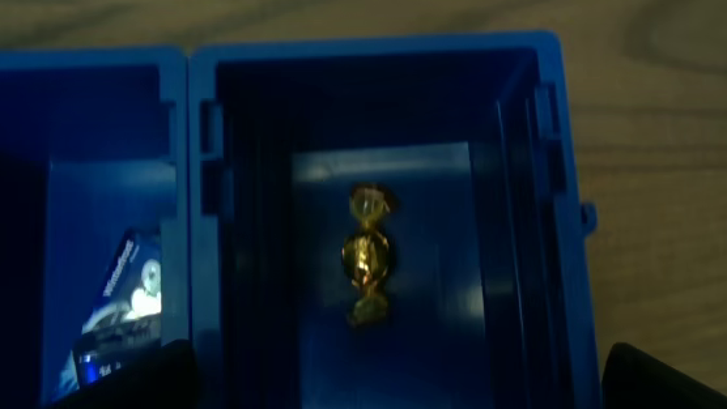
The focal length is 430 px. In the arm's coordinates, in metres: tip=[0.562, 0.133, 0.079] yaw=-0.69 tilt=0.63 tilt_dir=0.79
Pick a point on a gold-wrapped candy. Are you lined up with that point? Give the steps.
Gold-wrapped candy: pixel (369, 260)
Going straight down, the gripper lands at: (392, 310)
Offset right in the picture ~ -0.010 m
Offset up in the picture ~ 0.020 m
Picture right, in the arm's axes = (cos(yaw), sin(yaw)) = (cos(-0.69), sin(-0.69)) = (0.771, -0.637)
Picture up, in the arm's axes = (-sin(yaw), cos(yaw)) = (0.637, 0.771)
Move = offset right * picture right + offset up * picture up = -0.010 * (0.771, -0.637) + 0.020 * (0.637, 0.771) = (0.005, 0.022) m
New position = tip + move = (0.562, 0.133) + (0.005, 0.022) = (0.567, 0.155) m
Distance to move = sqrt(0.005**2 + 0.022**2) = 0.023 m
Lined up (within 0.02 m)? 0.023 >= 0.02, so no
